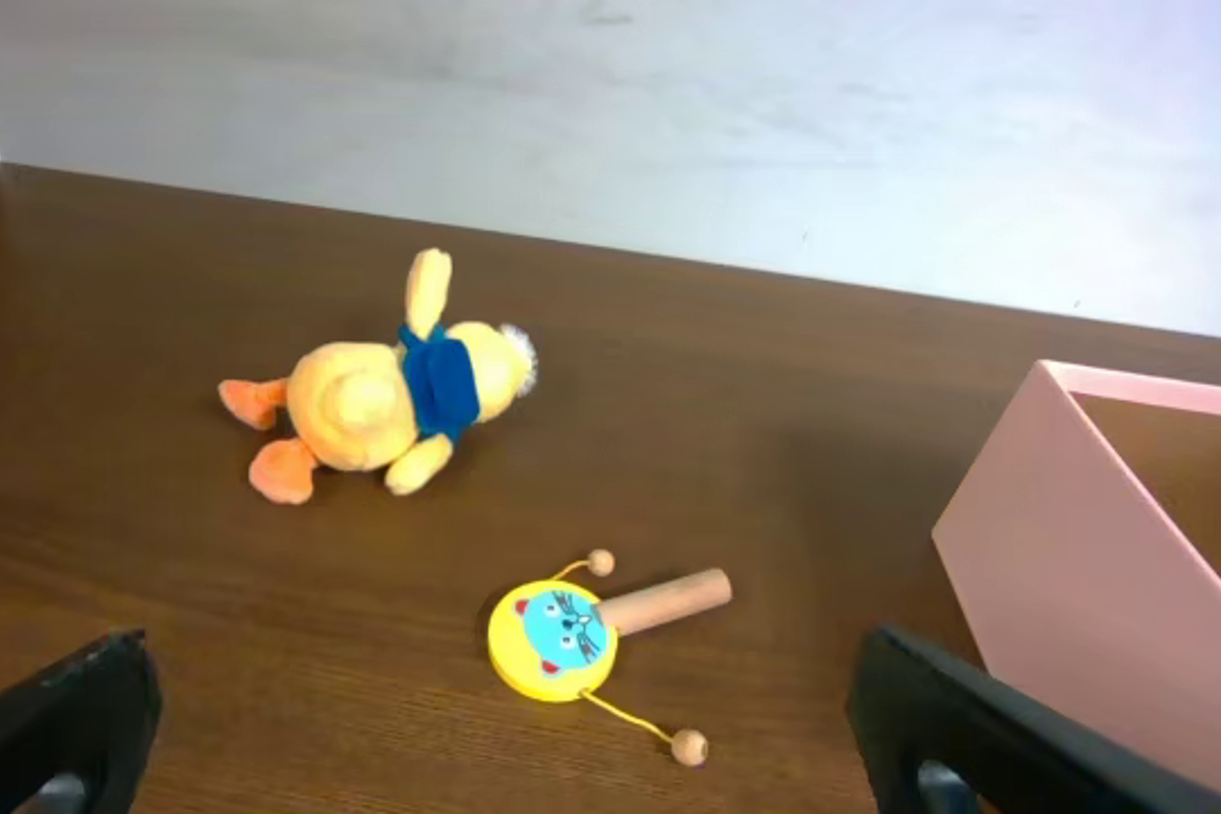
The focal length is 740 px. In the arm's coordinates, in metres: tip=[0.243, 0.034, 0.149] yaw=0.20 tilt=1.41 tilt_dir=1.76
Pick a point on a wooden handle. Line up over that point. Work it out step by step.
Wooden handle: at (654, 607)
Where the gripper would land: below the image
Error right in the image: about 0.073 m
Error up in the image: about 0.137 m
Image right, in the arm's axes = (cos(yaw), sin(yaw)) = (cos(0.20), sin(0.20)) = (0.980, 0.199)
Image up, in the arm's axes = (-sin(yaw), cos(yaw)) = (-0.199, 0.980)
Move = error right * image right + error up * image up = 0.073 * (0.980, 0.199) + 0.137 * (-0.199, 0.980) = (0.044, 0.149) m
New position = tip + move = (0.243, 0.034) + (0.044, 0.149) = (0.287, 0.183) m
Distance to move = sqrt(0.044^2 + 0.149^2) = 0.155 m
Lined up before the move (within 0.02 m)? 0.155 >= 0.02, so no
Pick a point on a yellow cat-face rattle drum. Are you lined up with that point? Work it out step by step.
Yellow cat-face rattle drum: at (555, 629)
Where the gripper would land: below the image
Error right in the image: about 0.032 m
Error up in the image: about 0.123 m
Image right, in the arm's axes = (cos(yaw), sin(yaw)) = (cos(0.20), sin(0.20)) = (0.980, 0.199)
Image up, in the arm's axes = (-sin(yaw), cos(yaw)) = (-0.199, 0.980)
Move = error right * image right + error up * image up = 0.032 * (0.980, 0.199) + 0.123 * (-0.199, 0.980) = (0.007, 0.127) m
New position = tip + move = (0.243, 0.034) + (0.007, 0.127) = (0.250, 0.161) m
Distance to move = sqrt(0.007^2 + 0.127^2) = 0.127 m
Lined up (within 0.02 m)? 0.127 >= 0.02, so no
